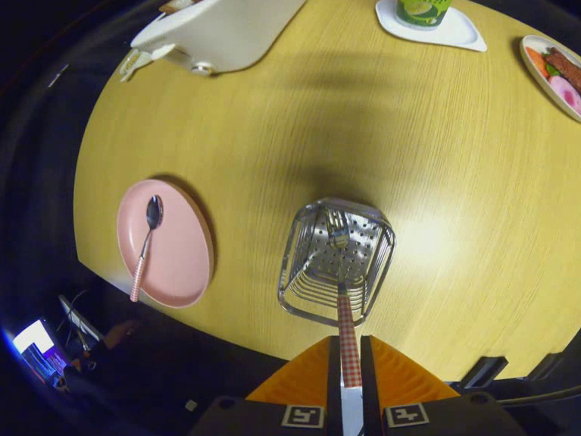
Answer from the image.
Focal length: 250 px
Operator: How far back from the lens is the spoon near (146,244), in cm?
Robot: Close to 35.7 centimeters.
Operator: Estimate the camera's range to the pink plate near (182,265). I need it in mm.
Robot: 338 millimeters, roughly.
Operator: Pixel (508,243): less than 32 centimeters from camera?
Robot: Yes.
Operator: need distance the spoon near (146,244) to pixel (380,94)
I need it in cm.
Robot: That's roughly 40.3 centimeters.
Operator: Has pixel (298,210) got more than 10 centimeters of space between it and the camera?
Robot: Yes.
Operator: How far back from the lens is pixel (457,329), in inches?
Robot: Somewhere near 9.0 inches.
